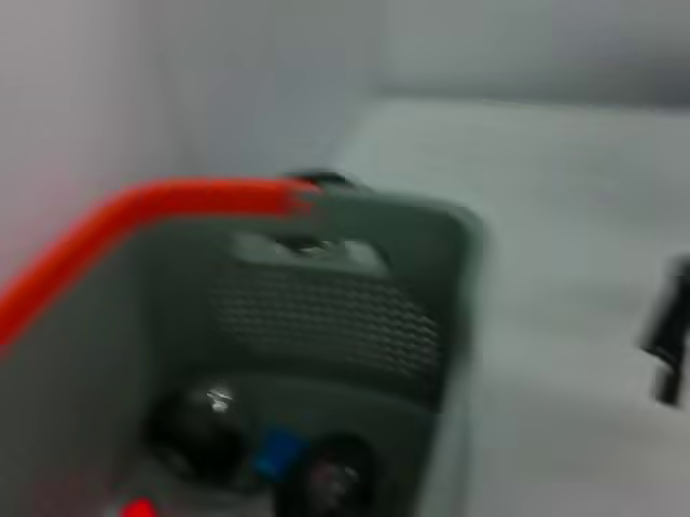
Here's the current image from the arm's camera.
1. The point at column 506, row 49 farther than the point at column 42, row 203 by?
409 millimeters
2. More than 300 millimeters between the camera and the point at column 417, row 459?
Yes
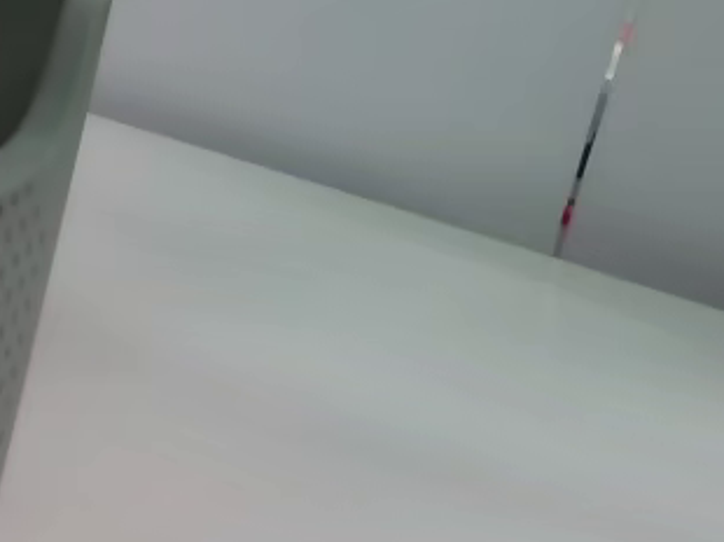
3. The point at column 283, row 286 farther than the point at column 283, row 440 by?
151 millimeters
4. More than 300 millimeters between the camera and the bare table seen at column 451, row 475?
Yes
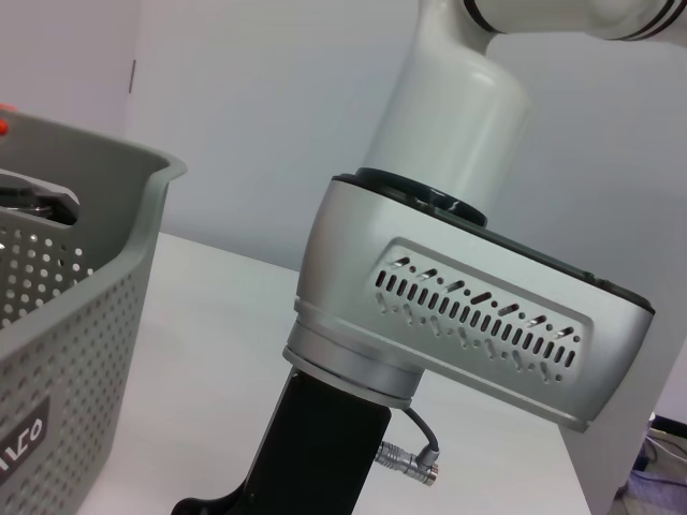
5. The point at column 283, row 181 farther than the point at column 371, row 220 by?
650 millimeters
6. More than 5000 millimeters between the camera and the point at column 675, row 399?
No
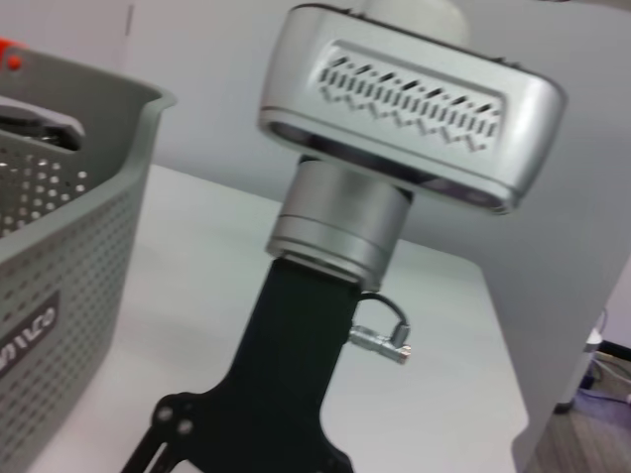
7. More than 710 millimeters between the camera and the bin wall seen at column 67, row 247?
No
